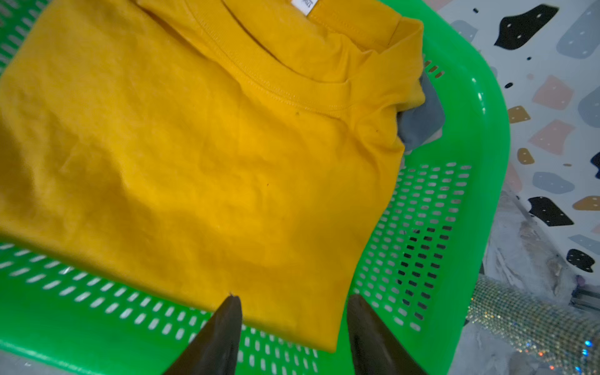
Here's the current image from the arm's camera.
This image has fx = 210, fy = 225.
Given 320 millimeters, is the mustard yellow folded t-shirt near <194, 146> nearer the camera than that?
Yep.
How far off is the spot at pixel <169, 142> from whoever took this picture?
Along the camera's viewing axis, the spot at pixel <169, 142> is 136 millimeters out.
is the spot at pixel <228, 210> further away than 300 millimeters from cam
Nope.
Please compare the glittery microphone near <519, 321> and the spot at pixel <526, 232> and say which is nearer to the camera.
Of the two, the glittery microphone near <519, 321> and the spot at pixel <526, 232>, the one nearest the camera is the glittery microphone near <519, 321>.
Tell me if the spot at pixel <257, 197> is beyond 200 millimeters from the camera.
Nope.
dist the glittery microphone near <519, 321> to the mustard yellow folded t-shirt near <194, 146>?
In the real scene, the glittery microphone near <519, 321> and the mustard yellow folded t-shirt near <194, 146> are separated by 240 millimeters, point to point.
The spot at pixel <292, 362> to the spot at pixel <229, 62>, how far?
Measured in 3D, the distance from the spot at pixel <292, 362> to the spot at pixel <229, 62> is 192 millimeters.
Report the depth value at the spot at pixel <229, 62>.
The spot at pixel <229, 62> is at a depth of 146 millimeters.
